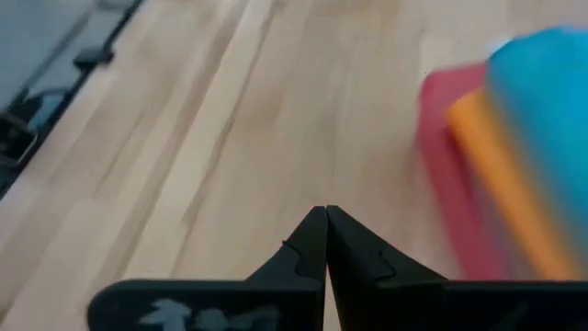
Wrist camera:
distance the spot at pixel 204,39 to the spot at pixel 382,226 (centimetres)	33.3
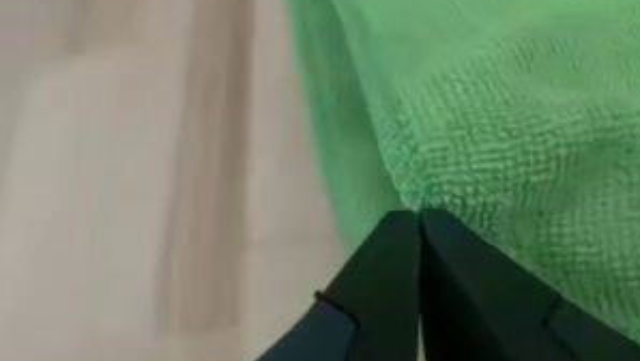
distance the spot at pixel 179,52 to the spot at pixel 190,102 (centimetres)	2.0
